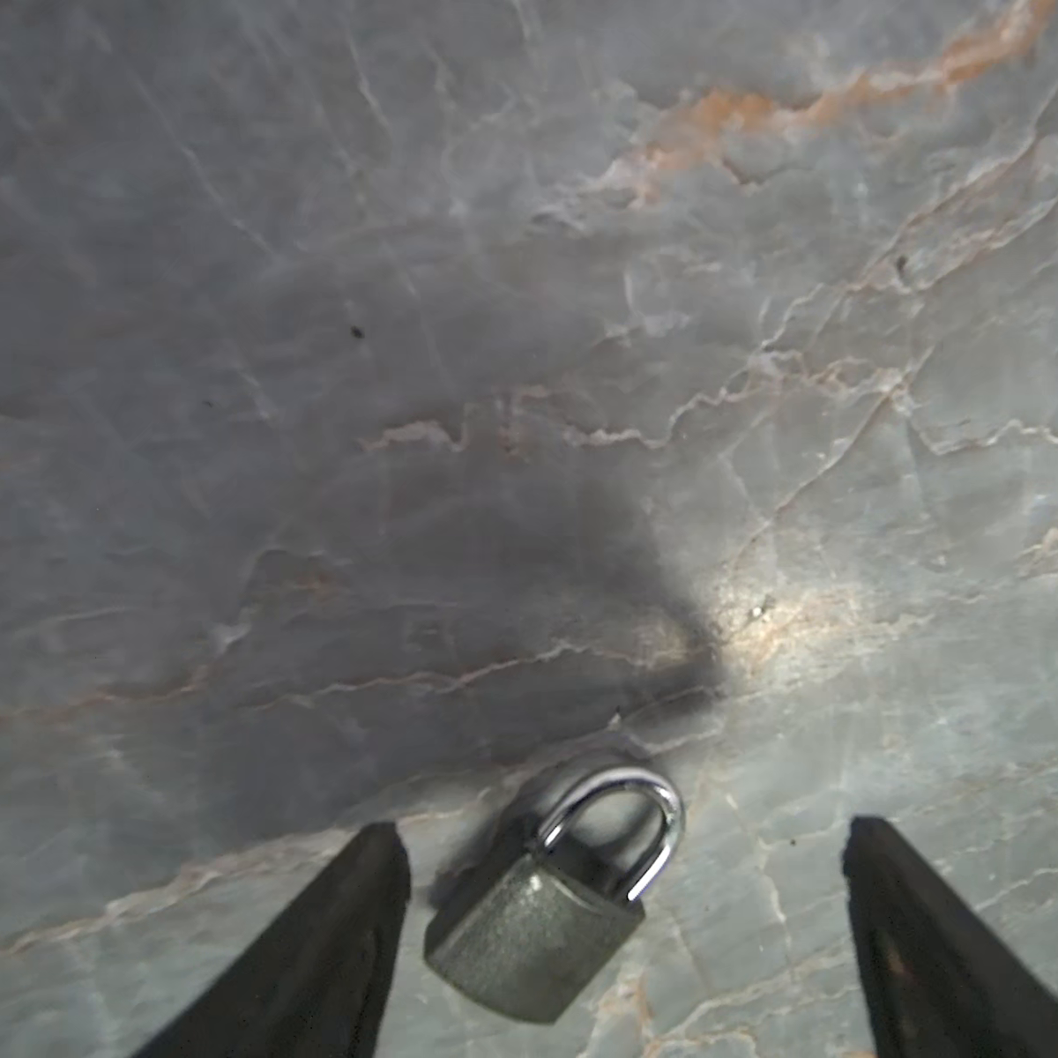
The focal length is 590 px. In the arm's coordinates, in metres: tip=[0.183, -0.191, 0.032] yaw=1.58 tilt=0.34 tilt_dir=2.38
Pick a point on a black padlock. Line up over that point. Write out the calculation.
Black padlock: at (542, 912)
Where the gripper would land: (581, 774)
Error right in the picture ≈ -0.009 m
Error up in the picture ≈ -0.021 m
Picture right, in the arm's axes = (cos(yaw), sin(yaw)) = (cos(1.58), sin(1.58)) = (-0.009, 1.000)
Picture up, in the arm's axes = (-sin(yaw), cos(yaw)) = (-1.000, -0.009)
Move = error right × picture right + error up × picture up = -0.009 × (-0.009, 1.000) + (-0.021) × (-1.000, -0.009) = (0.021, -0.009) m
Goal = tip + move = (0.183, -0.191) + (0.021, -0.009) = (0.204, -0.200) m
Distance to move = √(0.021² + (-0.009)²) = 0.023 m
Lined up to begin with (within 0.02 m)? 0.023 ≥ 0.02, so no
